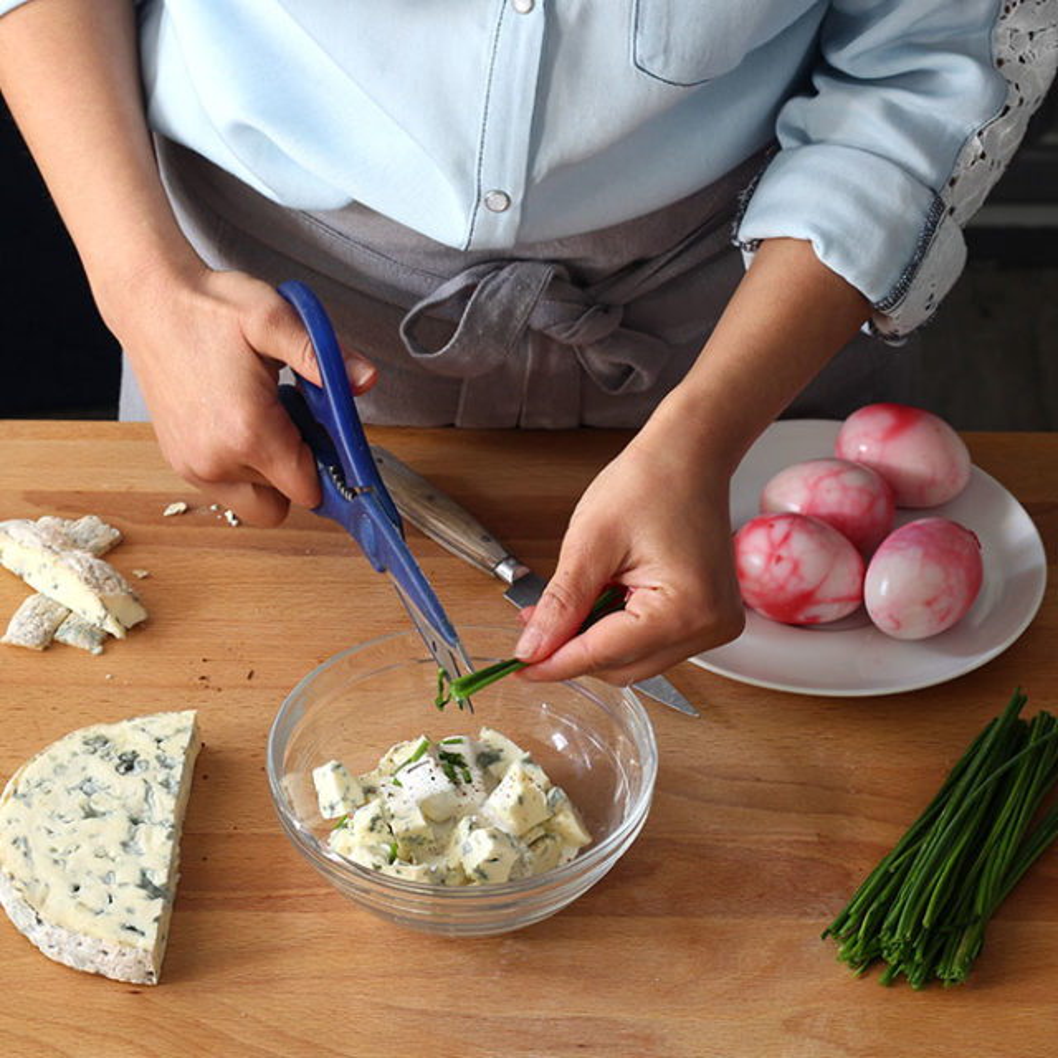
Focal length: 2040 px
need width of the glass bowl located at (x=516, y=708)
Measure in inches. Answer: 6.3
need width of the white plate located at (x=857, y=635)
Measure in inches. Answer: 6.3
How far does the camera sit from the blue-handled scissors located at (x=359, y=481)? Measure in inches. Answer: 32.6
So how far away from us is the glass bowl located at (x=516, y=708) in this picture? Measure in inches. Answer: 34.3
